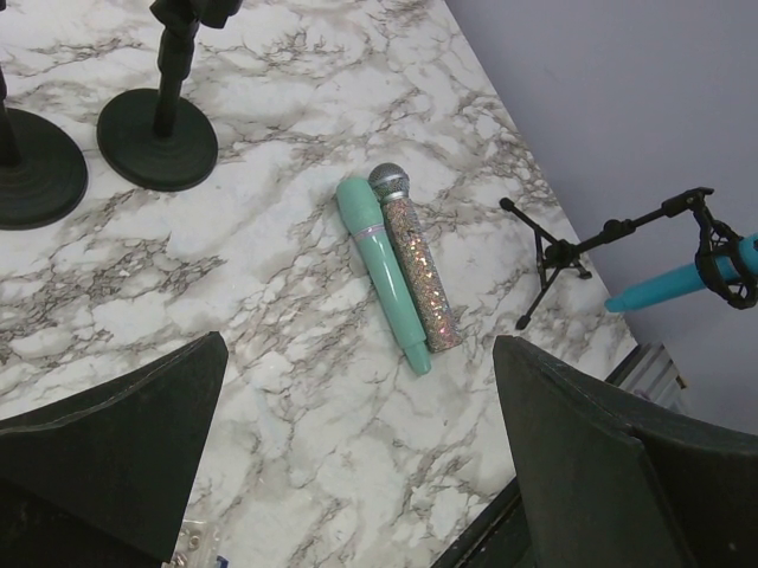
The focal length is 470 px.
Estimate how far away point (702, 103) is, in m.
0.620
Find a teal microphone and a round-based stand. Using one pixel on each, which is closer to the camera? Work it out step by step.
Teal microphone: at (361, 218), depth ≈ 51.7 cm
Round-based stand: at (174, 162), depth ≈ 45.2 cm
Depths: 45.2 < 51.7
Answer: round-based stand
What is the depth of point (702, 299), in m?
0.715
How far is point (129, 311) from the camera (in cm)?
40.7
